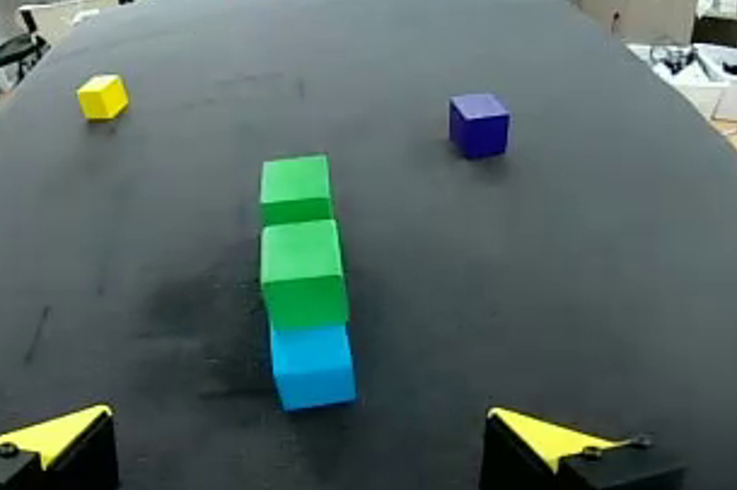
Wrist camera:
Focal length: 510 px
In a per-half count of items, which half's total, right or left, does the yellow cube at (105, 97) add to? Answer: left
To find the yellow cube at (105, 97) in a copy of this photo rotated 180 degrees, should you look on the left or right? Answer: right
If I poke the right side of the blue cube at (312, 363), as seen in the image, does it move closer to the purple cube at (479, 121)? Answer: no
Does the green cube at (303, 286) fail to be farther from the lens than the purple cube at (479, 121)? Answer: yes
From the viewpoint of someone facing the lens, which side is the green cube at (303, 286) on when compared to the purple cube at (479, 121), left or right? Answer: right
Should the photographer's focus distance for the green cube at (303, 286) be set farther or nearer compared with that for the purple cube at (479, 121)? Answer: nearer
